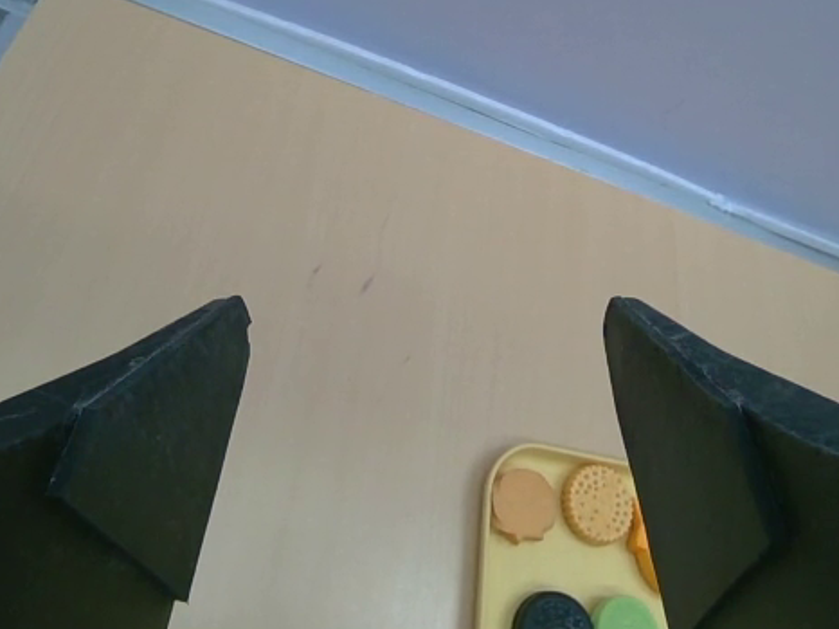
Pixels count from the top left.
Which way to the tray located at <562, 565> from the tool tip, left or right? Right, that's it.
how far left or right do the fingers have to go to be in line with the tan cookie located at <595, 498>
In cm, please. Looks like 9.5 centimeters right.
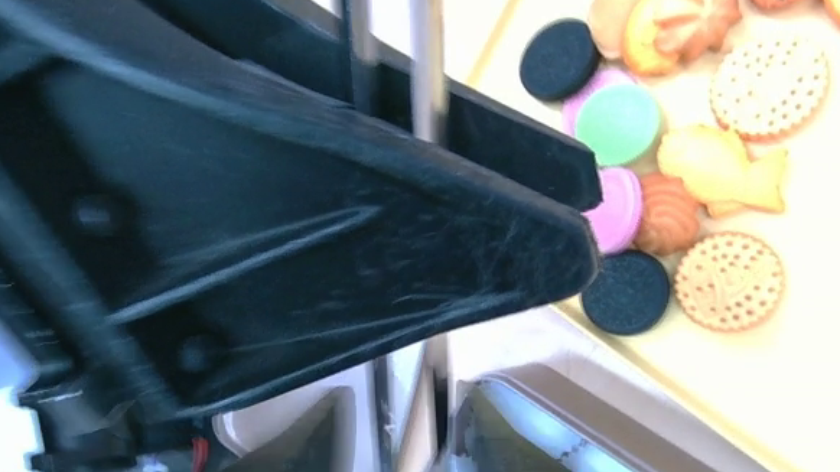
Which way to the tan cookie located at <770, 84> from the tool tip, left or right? Right, that's it.
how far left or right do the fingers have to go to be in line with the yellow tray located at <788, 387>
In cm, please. Looks like 18.0 centimeters right.
